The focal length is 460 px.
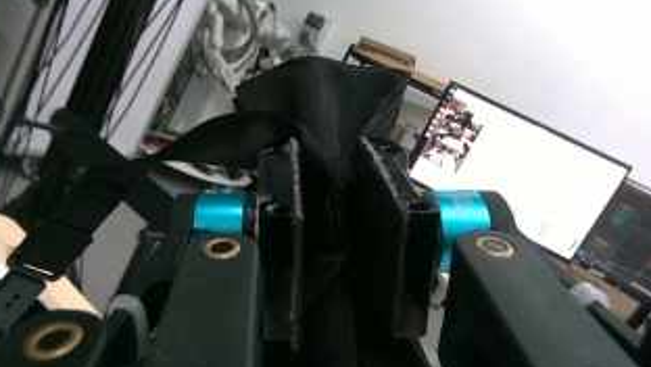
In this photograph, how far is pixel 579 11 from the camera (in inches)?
101.87

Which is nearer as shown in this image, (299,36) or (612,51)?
(612,51)

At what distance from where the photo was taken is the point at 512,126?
5.000 feet

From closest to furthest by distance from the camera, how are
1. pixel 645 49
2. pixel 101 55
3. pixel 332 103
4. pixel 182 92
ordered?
pixel 332 103, pixel 101 55, pixel 645 49, pixel 182 92

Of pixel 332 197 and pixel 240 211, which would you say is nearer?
pixel 240 211

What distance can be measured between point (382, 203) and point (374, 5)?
3193 mm

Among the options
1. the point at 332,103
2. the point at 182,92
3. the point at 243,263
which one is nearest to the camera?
the point at 243,263

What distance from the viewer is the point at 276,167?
3.56 inches

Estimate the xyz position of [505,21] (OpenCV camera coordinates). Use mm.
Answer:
(1054, -956, 2727)

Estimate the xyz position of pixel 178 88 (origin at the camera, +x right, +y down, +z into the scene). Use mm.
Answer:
(-947, -611, 2812)

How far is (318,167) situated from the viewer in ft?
0.355

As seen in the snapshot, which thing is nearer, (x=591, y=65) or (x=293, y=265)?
(x=293, y=265)

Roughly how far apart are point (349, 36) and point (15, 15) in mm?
2051

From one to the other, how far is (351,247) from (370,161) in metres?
0.019

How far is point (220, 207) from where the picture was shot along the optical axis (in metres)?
0.084

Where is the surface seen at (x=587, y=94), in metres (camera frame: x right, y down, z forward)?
(1.410, -0.486, 2.572)

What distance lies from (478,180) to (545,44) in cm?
153.2

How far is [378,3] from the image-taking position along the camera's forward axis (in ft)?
9.893

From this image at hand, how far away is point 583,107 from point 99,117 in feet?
8.107

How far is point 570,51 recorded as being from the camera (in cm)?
260.4

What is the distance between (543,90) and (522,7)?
20.01 inches

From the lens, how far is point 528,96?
268.7 cm

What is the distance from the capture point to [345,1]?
10.180ft
